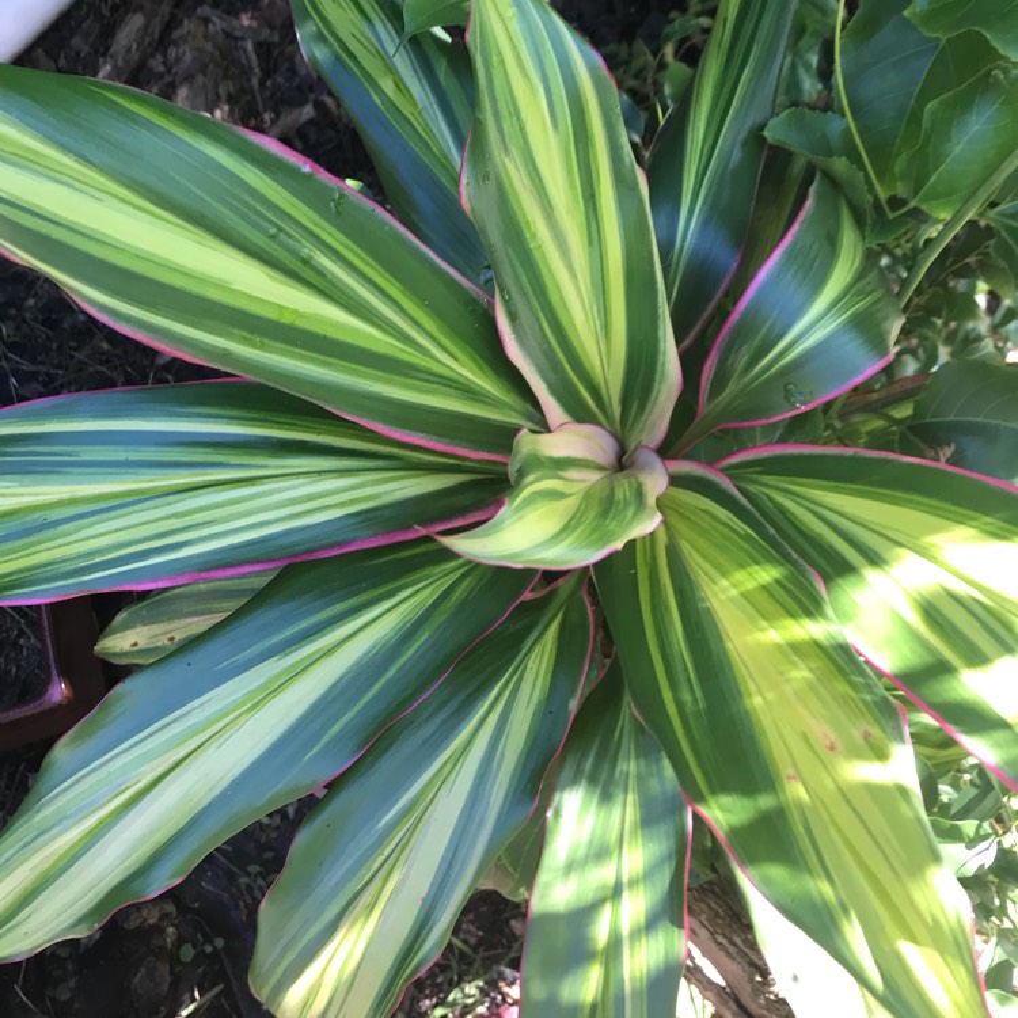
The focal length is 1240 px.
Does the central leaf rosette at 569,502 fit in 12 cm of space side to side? Yes
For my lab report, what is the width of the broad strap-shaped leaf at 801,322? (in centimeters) The span of the broad strap-shaped leaf at 801,322 from edge to edge is 8.2 cm.
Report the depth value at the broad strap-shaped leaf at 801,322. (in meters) From the viewpoint of this photo, the broad strap-shaped leaf at 801,322 is 0.662 m away.
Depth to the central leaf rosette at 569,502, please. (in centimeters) The central leaf rosette at 569,502 sits 61.1 cm from the camera.
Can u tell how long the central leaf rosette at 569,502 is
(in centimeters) The longest visible dimension of the central leaf rosette at 569,502 is 11.0 cm.
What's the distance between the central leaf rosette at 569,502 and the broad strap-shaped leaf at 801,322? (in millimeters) The real-world distance between the central leaf rosette at 569,502 and the broad strap-shaped leaf at 801,322 is approximately 167 mm.
